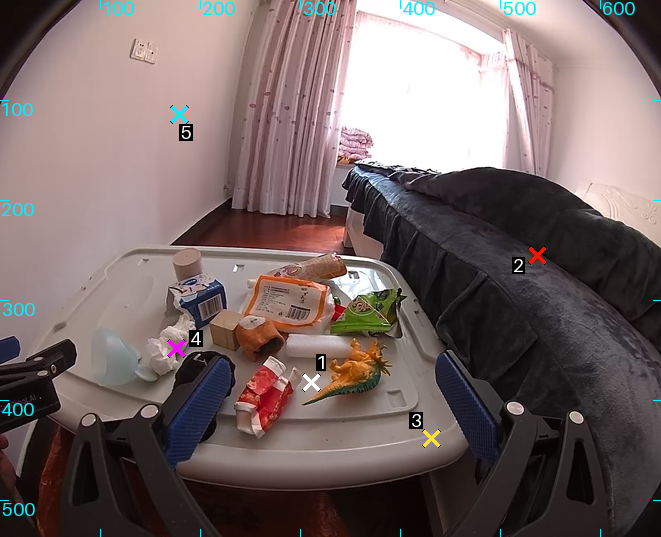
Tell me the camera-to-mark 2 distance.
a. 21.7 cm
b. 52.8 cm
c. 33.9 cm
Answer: c.
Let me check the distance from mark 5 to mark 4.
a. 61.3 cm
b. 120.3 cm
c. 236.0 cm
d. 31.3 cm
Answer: b.
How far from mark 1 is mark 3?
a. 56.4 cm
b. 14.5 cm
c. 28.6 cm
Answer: b.
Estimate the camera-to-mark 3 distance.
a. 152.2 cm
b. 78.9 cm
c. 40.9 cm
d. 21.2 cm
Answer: d.
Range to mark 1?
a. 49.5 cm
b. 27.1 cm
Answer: b.
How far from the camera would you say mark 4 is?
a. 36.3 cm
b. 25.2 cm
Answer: b.
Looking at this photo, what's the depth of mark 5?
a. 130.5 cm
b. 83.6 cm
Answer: b.
